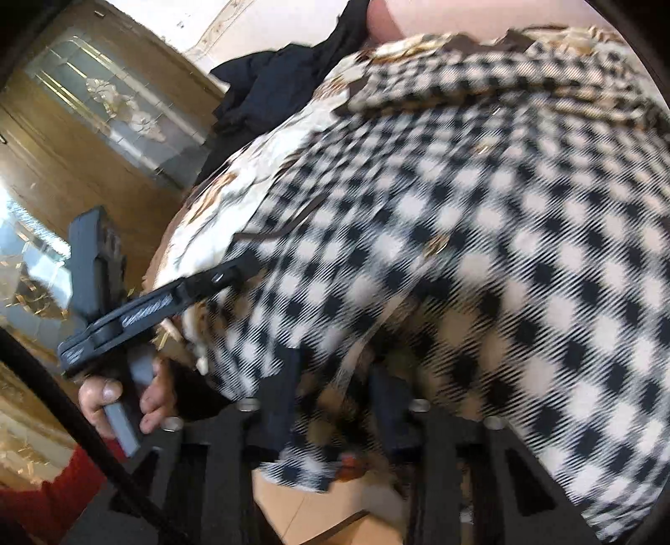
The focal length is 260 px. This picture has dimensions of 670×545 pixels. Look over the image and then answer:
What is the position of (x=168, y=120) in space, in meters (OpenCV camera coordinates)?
(-0.730, -0.753, 0.803)

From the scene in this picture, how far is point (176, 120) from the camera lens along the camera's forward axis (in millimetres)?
832

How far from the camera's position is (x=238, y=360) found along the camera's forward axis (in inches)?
7.68

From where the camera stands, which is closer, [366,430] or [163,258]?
[366,430]

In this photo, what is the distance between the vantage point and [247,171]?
41.0cm

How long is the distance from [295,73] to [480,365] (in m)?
0.64

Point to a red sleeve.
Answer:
(50, 495)

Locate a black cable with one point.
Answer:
(76, 424)

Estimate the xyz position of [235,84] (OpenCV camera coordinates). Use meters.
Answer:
(-0.253, -0.542, 0.488)

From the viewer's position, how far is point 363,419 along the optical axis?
4.83 inches

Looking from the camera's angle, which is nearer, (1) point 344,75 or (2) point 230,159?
(1) point 344,75

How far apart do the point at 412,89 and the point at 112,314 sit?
1.011ft

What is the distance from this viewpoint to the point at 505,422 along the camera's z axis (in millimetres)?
63

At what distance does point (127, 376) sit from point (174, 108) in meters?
1.24

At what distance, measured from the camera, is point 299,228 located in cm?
20.3

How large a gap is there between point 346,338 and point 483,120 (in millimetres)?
200

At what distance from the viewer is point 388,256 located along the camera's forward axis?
13.7cm

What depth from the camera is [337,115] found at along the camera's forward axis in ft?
0.89

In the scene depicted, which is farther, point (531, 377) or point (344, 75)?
point (344, 75)
